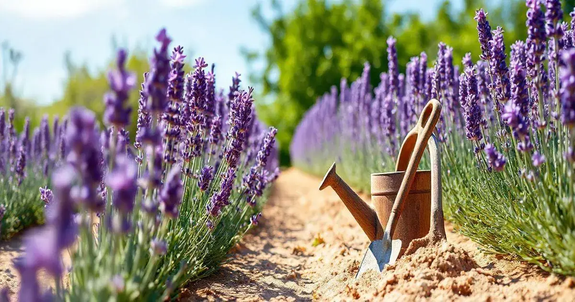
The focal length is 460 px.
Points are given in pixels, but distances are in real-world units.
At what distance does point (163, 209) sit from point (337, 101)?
1292cm

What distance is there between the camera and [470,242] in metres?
3.25

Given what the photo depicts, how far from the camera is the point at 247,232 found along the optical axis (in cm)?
484

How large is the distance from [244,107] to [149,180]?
128 centimetres

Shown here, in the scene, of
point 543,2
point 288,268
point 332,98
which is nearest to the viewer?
point 543,2

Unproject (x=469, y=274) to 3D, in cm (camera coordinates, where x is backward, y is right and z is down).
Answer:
(-231, 91, 62)

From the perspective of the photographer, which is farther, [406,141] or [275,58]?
[275,58]

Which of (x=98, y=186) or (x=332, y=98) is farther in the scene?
(x=332, y=98)

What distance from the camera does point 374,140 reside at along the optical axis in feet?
21.0

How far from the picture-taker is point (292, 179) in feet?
44.8

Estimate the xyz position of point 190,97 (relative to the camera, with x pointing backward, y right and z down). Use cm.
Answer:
(-299, -62, -35)

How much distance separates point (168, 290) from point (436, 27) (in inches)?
967

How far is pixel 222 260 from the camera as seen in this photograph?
3.36m

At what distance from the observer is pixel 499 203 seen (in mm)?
2662

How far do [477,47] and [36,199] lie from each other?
1245 cm

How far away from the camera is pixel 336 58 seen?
15898mm

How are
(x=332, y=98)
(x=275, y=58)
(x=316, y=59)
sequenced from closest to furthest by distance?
(x=332, y=98)
(x=316, y=59)
(x=275, y=58)

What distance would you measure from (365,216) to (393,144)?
6.09 ft

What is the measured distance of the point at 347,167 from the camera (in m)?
7.86

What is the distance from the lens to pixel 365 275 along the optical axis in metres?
2.69

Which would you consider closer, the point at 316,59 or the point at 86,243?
the point at 86,243

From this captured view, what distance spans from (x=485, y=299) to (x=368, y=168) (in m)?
4.30

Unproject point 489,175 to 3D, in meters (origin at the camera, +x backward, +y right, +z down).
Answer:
(-2.79, 1.22, 0.15)
